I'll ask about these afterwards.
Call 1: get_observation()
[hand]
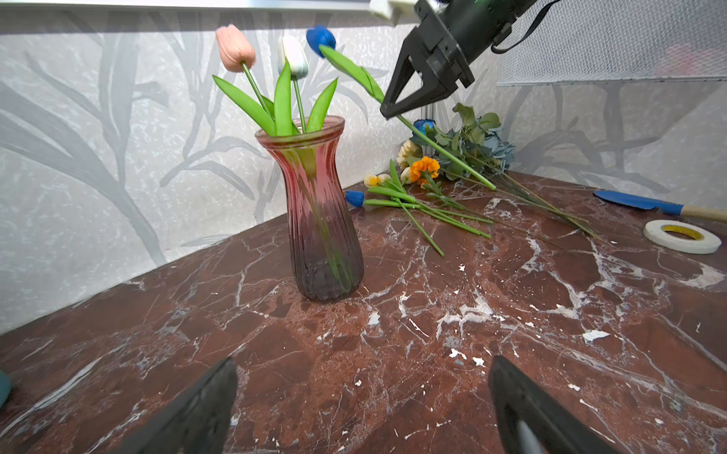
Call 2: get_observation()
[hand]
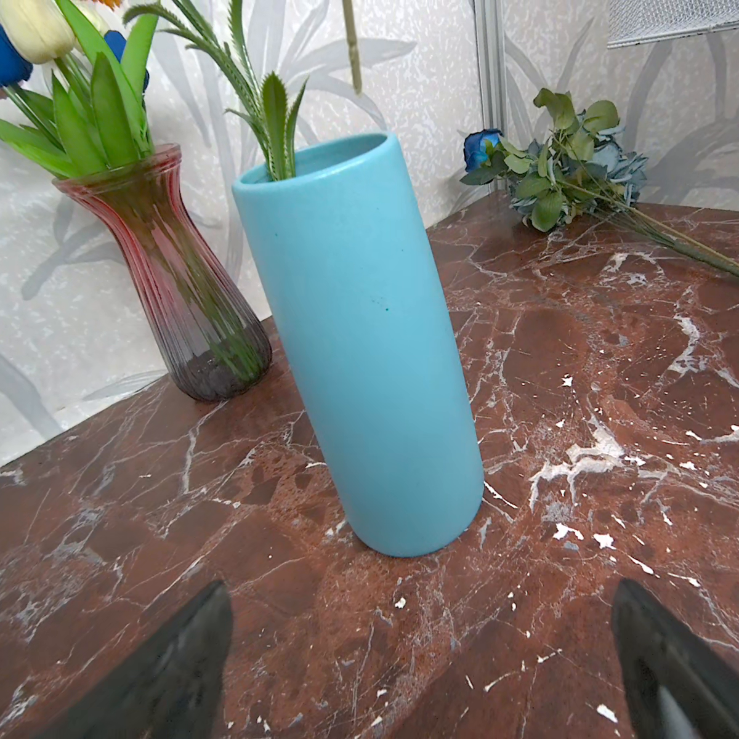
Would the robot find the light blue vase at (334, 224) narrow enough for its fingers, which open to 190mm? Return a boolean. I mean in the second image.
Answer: true
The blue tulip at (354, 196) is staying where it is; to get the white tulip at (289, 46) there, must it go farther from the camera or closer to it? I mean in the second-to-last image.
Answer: farther
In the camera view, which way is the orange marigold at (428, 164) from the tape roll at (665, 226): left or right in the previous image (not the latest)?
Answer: left
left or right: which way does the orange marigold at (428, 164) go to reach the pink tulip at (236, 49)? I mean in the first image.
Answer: left
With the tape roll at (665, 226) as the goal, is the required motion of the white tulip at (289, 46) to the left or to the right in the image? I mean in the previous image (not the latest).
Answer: right
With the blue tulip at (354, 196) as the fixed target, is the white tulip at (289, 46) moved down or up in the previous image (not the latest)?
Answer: down
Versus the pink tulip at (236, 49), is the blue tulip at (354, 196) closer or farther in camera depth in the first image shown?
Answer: farther
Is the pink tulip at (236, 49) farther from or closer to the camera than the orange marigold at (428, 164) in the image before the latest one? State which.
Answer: closer
